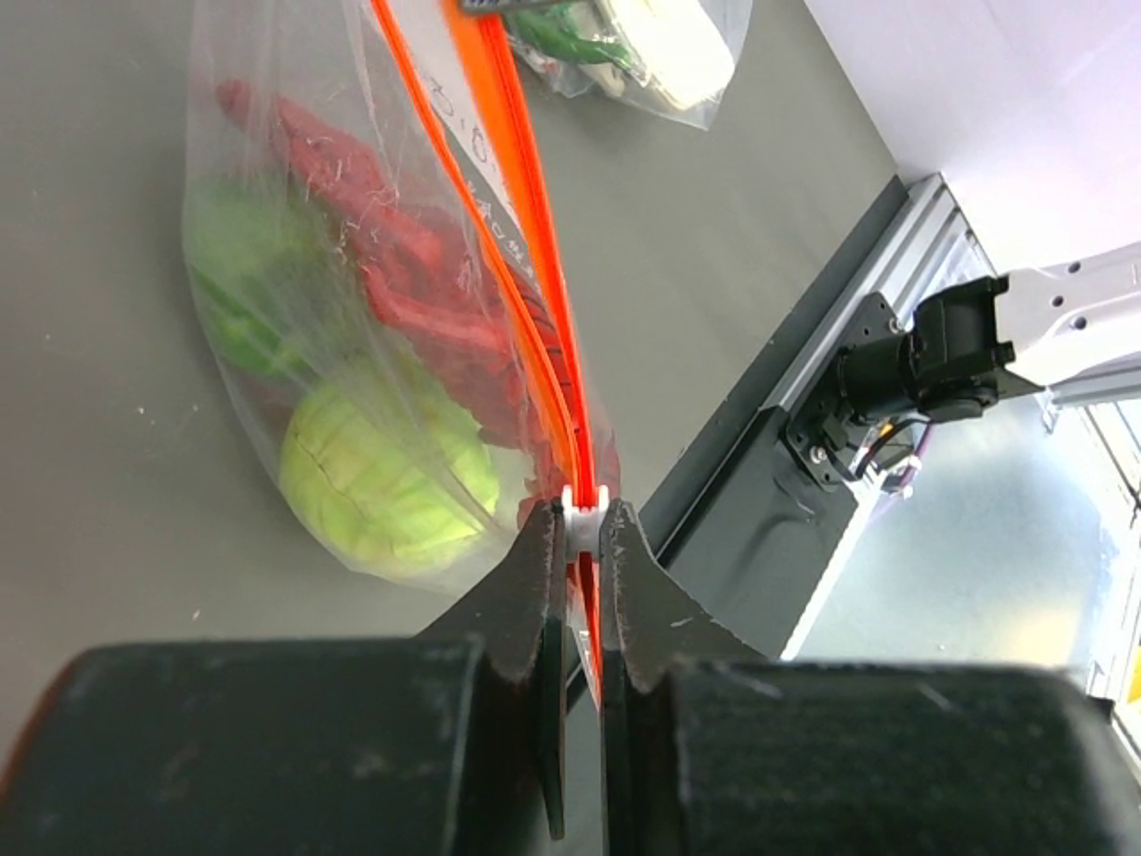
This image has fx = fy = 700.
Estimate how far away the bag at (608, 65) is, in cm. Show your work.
Physical size ≈ 12.9 cm
Edge pixels: (528, 65), (735, 65)
Size in pixels = 735 - 528 = 207 px
Depth = focal length * physical size / size in pixels = 700 * 12.9 / 207 = 43.6 cm
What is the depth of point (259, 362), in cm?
30.3
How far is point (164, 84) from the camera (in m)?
0.328
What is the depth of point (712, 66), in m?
0.426
